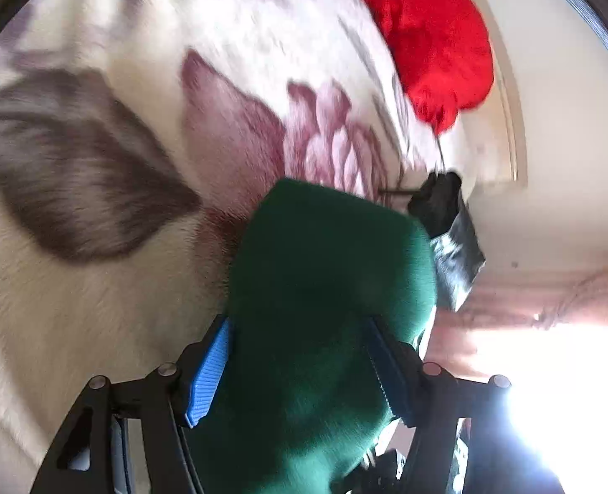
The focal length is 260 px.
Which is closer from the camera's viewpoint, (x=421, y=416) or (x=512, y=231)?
(x=421, y=416)

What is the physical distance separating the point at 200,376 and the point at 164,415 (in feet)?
0.076

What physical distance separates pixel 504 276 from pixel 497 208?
1.557ft

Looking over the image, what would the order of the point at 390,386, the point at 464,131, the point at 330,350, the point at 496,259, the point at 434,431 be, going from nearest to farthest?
1. the point at 434,431
2. the point at 390,386
3. the point at 330,350
4. the point at 464,131
5. the point at 496,259

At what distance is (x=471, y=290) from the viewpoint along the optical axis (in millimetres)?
1339

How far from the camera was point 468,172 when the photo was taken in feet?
3.452

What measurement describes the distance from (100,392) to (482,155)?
1.491m

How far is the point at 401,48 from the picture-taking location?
0.492 metres

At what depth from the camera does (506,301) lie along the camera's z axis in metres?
1.124

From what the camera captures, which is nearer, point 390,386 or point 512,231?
point 390,386

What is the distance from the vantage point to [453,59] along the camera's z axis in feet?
1.690

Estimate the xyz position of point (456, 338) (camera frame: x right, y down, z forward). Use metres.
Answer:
(0.844, 0.498, 1.164)

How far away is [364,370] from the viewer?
0.109 metres

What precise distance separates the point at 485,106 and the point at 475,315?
1100 millimetres

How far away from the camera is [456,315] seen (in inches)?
49.48

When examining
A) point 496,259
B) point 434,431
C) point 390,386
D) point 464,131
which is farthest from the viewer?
point 496,259

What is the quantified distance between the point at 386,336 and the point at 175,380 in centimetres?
8.1

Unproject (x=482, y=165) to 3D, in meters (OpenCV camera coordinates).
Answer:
(0.956, -0.431, 1.073)

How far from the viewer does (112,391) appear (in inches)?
2.32

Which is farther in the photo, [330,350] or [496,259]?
[496,259]

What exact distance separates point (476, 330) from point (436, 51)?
130.1cm

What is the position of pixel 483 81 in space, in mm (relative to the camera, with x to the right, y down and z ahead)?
(674, -614, 621)

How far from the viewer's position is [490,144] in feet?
3.183
